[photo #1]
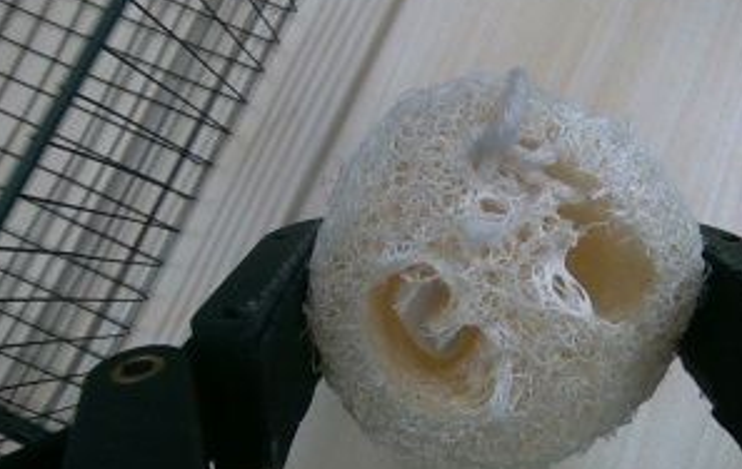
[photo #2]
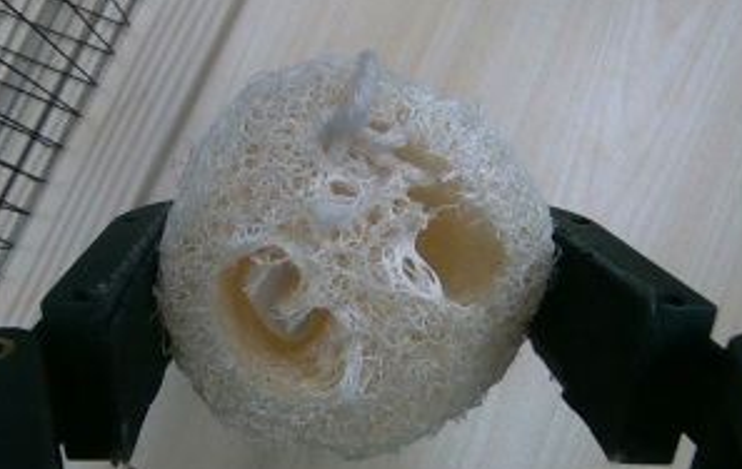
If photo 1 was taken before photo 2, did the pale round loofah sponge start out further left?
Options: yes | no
no
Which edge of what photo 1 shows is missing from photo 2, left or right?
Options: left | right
left
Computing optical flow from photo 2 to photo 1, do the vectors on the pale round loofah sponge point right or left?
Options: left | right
right
